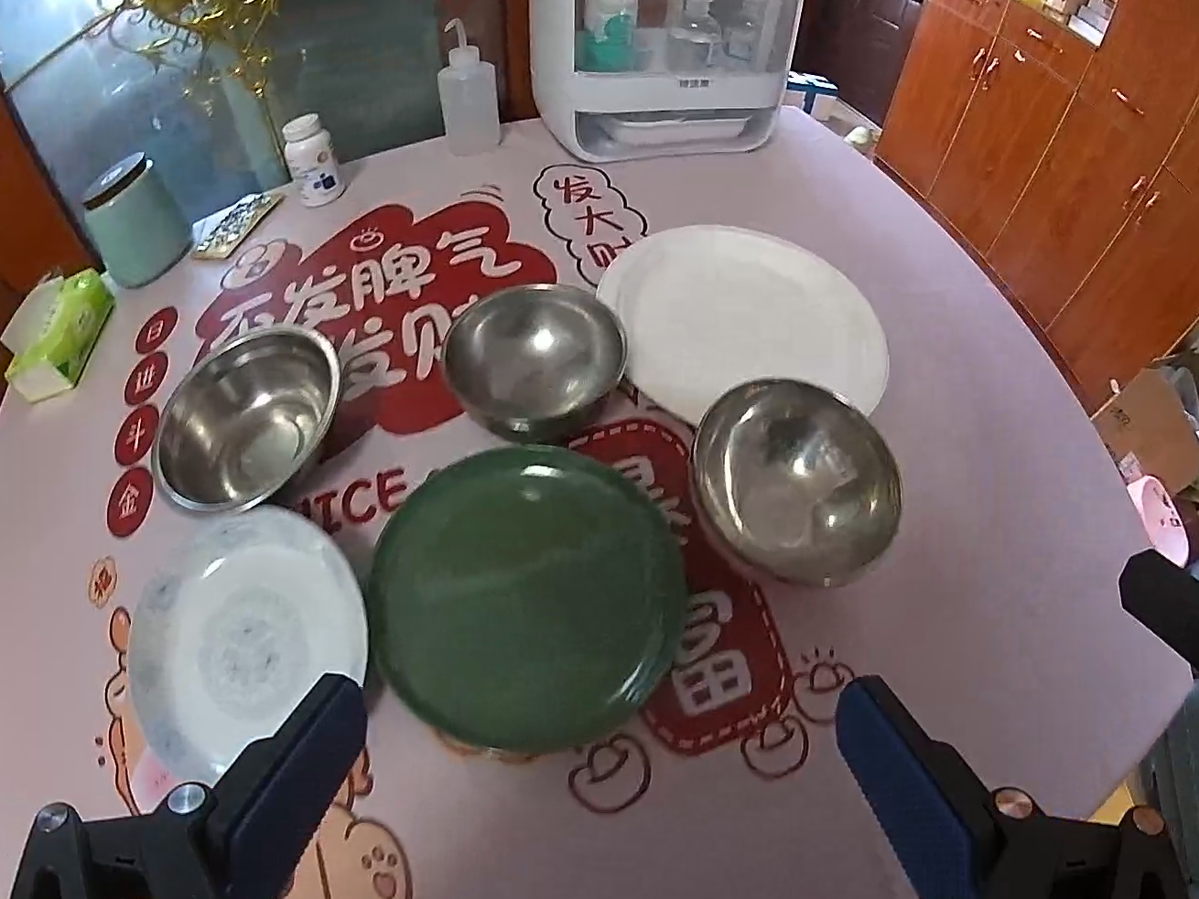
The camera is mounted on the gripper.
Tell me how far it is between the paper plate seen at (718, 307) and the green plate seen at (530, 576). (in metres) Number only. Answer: 0.26
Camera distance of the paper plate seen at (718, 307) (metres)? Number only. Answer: 0.42
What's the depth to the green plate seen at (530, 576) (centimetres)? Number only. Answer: 32
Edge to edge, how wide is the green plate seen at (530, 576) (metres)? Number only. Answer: 0.18
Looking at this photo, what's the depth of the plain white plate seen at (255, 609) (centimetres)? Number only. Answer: 30
